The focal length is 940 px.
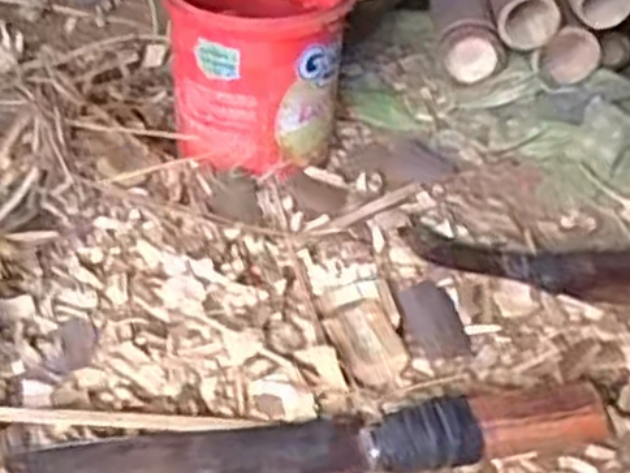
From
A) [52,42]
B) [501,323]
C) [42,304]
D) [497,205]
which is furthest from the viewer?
[52,42]

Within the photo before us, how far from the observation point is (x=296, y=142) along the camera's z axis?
28.89 inches

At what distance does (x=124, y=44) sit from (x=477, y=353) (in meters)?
0.448

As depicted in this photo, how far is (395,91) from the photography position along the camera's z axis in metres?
0.881

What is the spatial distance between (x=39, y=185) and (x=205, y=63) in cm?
15.3

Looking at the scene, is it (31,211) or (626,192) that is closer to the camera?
(31,211)

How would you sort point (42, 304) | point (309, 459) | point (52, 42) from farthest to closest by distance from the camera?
1. point (52, 42)
2. point (42, 304)
3. point (309, 459)

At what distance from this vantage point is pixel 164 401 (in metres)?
0.586

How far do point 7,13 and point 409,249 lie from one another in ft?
1.697

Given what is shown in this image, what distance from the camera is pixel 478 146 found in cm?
84.0

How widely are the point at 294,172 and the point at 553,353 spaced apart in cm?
23.3

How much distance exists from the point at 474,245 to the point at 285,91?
182 mm

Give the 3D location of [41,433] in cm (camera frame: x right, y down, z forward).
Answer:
(-16.4, 11.8, 55.1)

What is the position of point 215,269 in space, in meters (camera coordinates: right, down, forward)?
(-0.071, 0.023, 0.666)

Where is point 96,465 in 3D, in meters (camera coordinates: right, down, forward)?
(-0.126, 0.133, 0.538)

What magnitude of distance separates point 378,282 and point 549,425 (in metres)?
0.168

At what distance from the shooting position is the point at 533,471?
0.583m

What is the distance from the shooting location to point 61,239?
2.145 feet

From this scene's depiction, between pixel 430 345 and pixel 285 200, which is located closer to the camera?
pixel 430 345

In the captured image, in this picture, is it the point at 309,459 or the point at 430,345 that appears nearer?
the point at 309,459

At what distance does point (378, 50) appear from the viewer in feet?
3.080

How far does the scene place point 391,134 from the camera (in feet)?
2.742

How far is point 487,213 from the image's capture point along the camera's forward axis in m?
0.766
